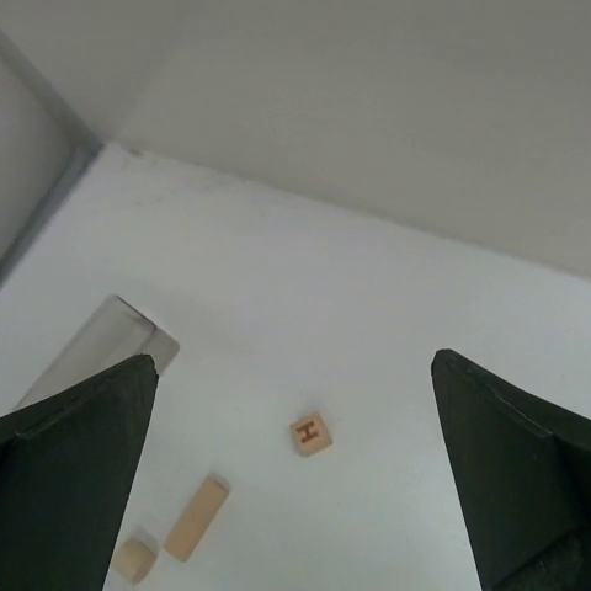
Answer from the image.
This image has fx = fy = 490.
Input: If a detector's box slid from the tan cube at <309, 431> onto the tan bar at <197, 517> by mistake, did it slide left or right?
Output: Left.
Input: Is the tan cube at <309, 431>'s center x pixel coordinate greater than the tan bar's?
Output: Yes.
